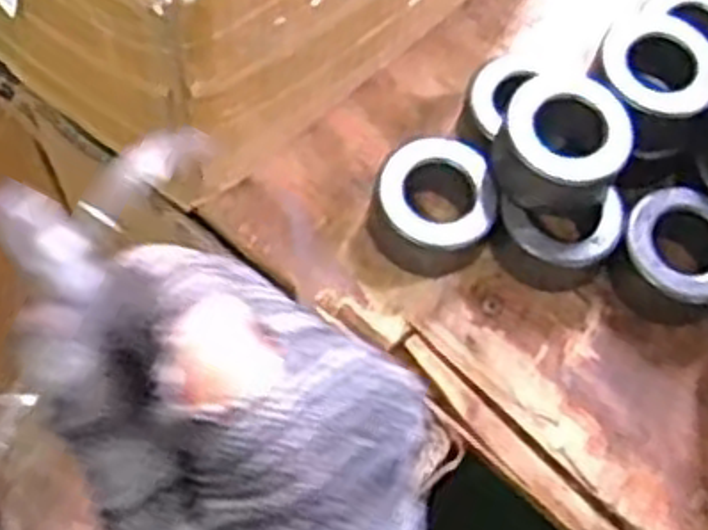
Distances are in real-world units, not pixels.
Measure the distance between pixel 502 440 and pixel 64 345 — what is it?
31.6 centimetres

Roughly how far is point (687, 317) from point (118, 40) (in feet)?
1.021

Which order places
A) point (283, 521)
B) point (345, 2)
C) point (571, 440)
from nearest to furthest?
point (283, 521) → point (345, 2) → point (571, 440)

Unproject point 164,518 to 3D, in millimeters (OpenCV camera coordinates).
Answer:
(-42, 56, 243)

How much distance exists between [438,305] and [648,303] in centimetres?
10.5

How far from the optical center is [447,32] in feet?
1.987

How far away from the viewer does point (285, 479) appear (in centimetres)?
23.1

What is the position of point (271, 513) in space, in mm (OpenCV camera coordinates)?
(-18, 52, 233)

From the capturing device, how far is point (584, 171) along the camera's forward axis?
50.5cm

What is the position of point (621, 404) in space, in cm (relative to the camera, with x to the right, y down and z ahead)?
(13.0, 6.7, 53.1)

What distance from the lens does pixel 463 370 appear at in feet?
1.743

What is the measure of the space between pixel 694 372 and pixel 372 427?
0.336 meters

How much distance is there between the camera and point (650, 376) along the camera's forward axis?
1.768 feet

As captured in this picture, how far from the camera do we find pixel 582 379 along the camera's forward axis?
0.534 metres

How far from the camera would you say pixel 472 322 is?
53.8 cm

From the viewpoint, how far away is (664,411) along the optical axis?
20.93 inches

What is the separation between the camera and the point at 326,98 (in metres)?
0.537

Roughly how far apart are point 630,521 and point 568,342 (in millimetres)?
88

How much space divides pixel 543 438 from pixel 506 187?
12.2 centimetres

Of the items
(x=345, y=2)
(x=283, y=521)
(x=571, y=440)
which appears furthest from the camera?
(x=571, y=440)

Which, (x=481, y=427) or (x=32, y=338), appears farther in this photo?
(x=481, y=427)

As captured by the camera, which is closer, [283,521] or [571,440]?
[283,521]
